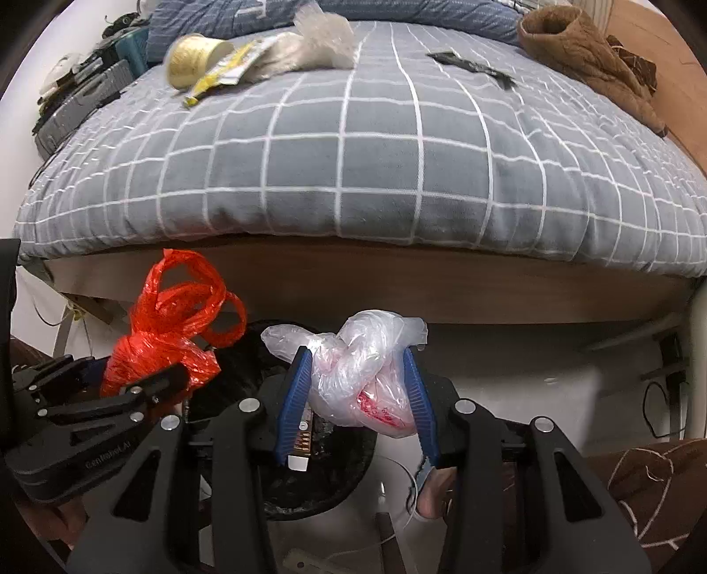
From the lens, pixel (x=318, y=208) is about 16.6 cm away.
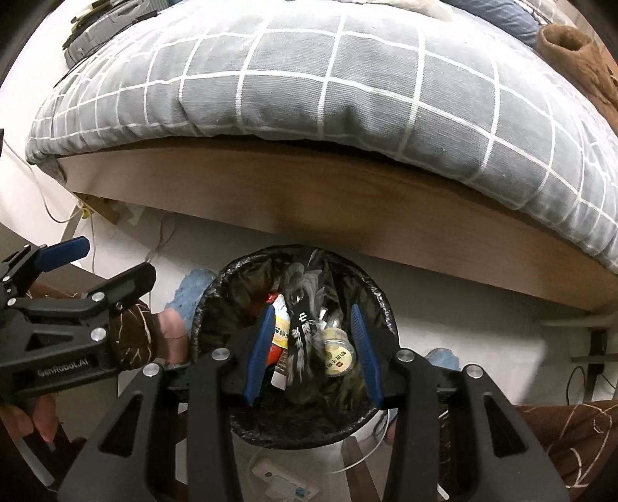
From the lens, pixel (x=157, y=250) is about 60.8 cm away.
